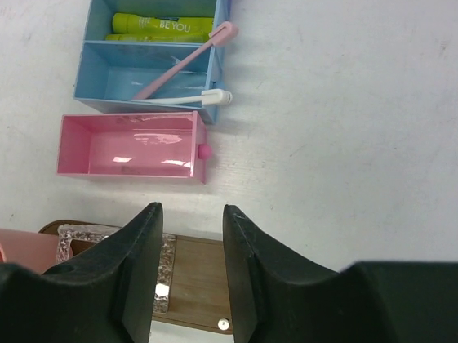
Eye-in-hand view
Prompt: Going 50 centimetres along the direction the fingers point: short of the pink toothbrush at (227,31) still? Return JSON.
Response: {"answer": false}

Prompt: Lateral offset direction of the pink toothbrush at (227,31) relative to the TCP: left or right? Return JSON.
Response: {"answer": "right"}

